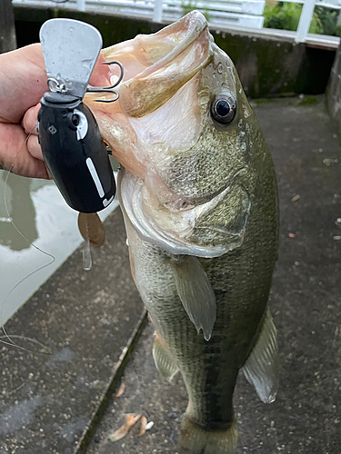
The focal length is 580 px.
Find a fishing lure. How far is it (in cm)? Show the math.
Position in the image: (74, 117)
Edge pixels: (65, 19), (85, 212)
Apparent size = √((85 - 65)² + (212 - 19)²) = 194 px
Real size ≈ 9.0 cm
Depth = focal length × real size / apparent size = 580 × 9.0 / 194 = 26.9 cm
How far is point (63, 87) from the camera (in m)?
0.267
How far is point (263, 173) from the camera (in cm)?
34.3
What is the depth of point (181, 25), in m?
0.298
